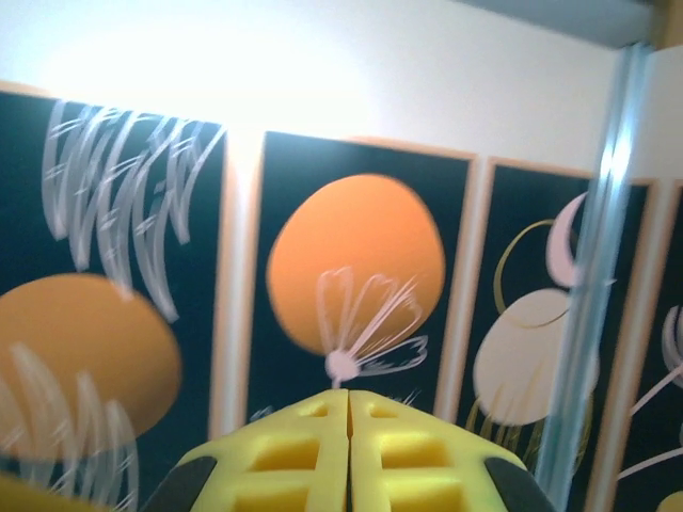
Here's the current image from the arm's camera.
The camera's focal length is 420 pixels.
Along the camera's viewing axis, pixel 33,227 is 17.6 inches out.
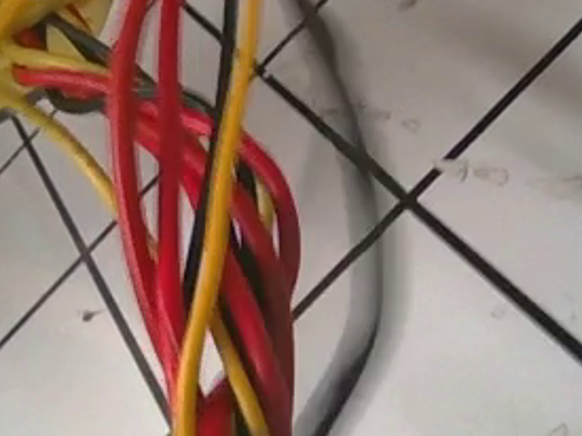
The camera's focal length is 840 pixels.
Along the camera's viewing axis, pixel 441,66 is 10.7 inches out.
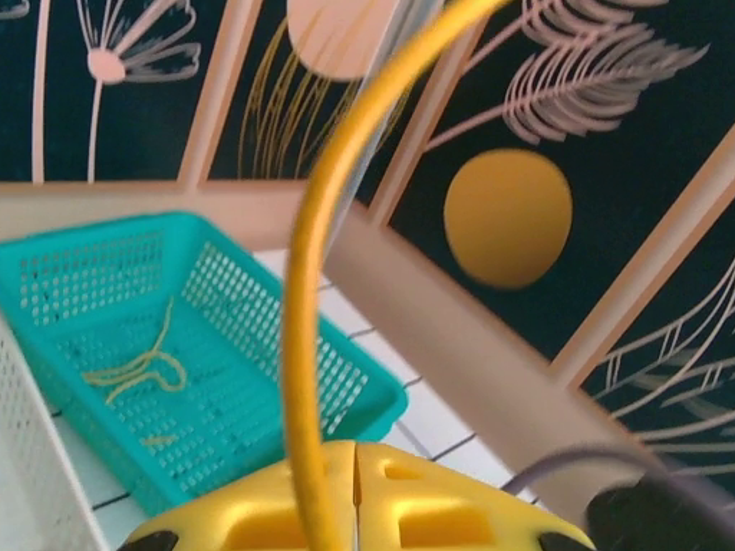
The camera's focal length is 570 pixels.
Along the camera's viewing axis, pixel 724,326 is 23.3 inches out.
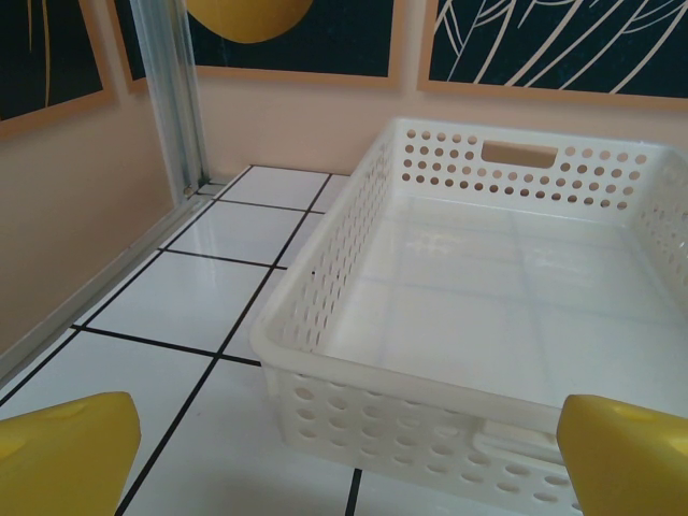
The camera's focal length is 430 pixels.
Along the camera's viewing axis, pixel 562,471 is 6.2 inches out.
